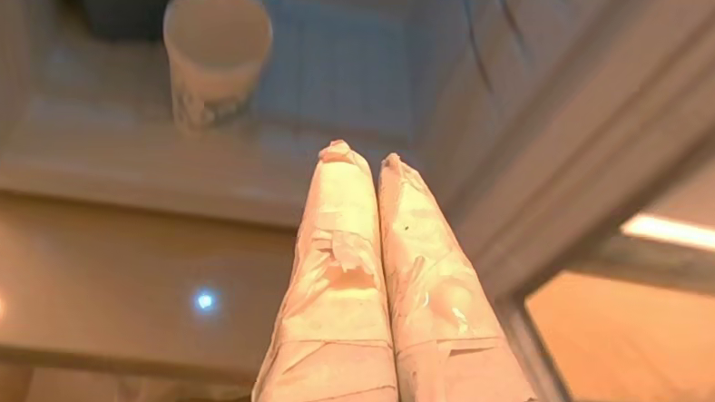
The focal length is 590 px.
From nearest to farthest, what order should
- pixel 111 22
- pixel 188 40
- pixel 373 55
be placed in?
pixel 188 40, pixel 111 22, pixel 373 55

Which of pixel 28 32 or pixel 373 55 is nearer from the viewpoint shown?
pixel 28 32

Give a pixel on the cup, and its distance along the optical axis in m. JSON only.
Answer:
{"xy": [215, 51], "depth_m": 0.381}

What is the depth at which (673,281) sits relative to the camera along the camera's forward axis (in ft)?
1.854

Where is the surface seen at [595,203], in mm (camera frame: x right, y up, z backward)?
(116, -1, -295)

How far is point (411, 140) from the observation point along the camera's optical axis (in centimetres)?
49.5

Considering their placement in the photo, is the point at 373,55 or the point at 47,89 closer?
the point at 47,89

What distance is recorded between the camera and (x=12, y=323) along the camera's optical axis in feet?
1.271

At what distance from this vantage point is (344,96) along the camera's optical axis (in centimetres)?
50.0

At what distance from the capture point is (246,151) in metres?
0.449

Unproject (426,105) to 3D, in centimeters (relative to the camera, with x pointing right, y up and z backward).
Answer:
(5.4, 7.6, -47.7)

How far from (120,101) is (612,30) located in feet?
1.108

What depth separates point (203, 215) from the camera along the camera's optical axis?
1.445ft

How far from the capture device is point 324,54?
517 mm

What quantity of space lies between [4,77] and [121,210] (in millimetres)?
126

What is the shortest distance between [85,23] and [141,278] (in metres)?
0.208

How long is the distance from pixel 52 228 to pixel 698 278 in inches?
22.49

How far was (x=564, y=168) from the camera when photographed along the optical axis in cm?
30.5
